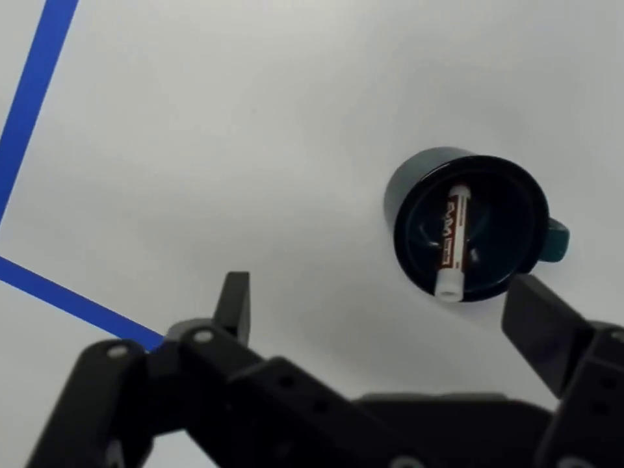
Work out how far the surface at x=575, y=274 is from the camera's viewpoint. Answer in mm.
Depth: 429 mm.

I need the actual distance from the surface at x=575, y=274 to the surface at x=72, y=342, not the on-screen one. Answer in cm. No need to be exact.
It comes to 48 cm.

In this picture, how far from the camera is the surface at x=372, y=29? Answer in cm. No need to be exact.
Looks like 37 cm.

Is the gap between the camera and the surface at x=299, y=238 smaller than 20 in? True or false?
true

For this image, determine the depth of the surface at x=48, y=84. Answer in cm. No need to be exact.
The depth is 39 cm.

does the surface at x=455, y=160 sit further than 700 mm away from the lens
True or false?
false

